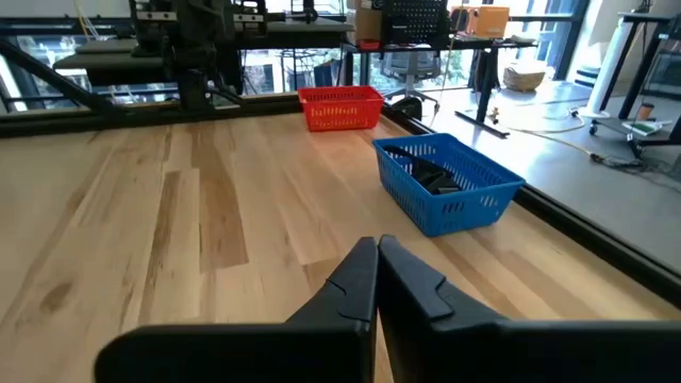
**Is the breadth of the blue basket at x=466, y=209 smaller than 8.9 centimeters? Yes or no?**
no

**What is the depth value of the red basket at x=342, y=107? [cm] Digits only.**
61.1

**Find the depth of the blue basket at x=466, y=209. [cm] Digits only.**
34.2

